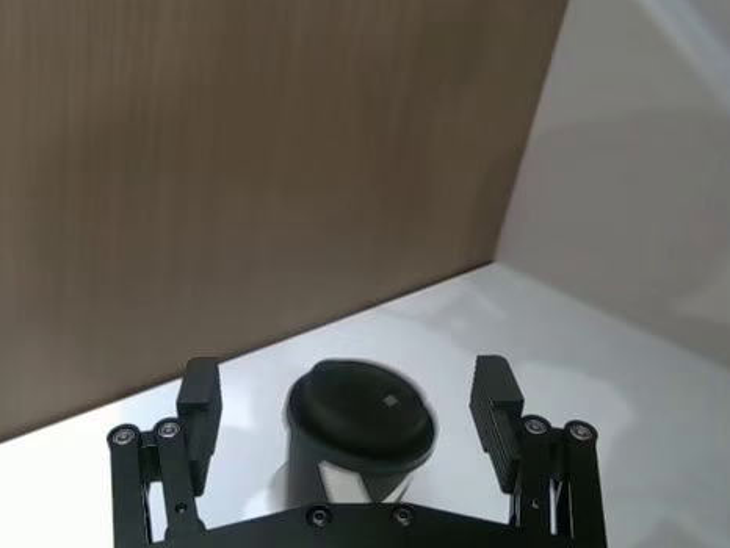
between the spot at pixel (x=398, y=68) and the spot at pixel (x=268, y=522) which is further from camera spot at pixel (x=398, y=68)
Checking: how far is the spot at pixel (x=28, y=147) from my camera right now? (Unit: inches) 13.1
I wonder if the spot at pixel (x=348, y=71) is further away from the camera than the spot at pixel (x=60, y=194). Yes.
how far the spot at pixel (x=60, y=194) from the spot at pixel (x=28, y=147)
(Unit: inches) 1.4
